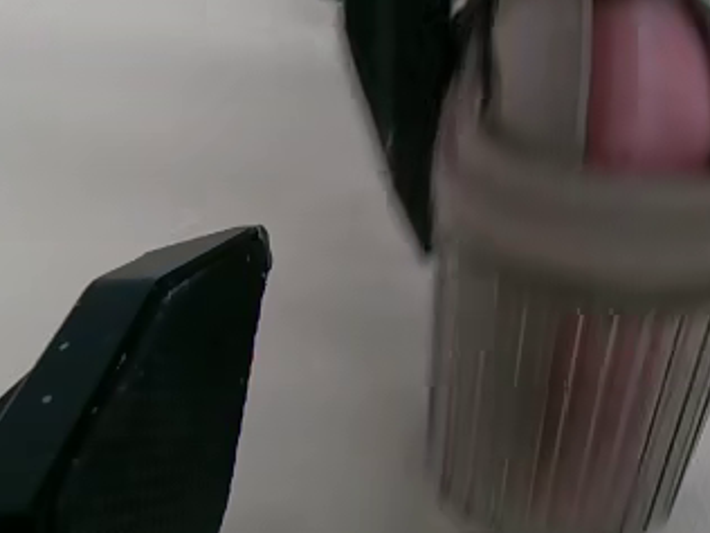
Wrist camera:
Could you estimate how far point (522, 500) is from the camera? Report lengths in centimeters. 12.6 cm
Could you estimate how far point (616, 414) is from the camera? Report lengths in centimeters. 10.7 cm
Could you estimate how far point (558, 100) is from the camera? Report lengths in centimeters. 9.5 cm
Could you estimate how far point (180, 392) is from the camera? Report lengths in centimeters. 7.8 cm
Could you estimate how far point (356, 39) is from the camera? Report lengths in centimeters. 11.4 cm
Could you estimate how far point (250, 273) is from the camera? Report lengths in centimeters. 9.6 cm
